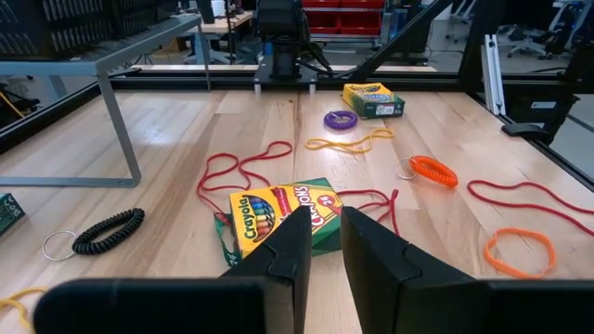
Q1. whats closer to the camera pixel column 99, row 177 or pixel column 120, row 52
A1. pixel column 120, row 52

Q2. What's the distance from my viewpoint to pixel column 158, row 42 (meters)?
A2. 0.375 meters

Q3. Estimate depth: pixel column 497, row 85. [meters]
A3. 0.514 meters

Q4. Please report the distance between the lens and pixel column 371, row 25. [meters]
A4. 3.498 meters

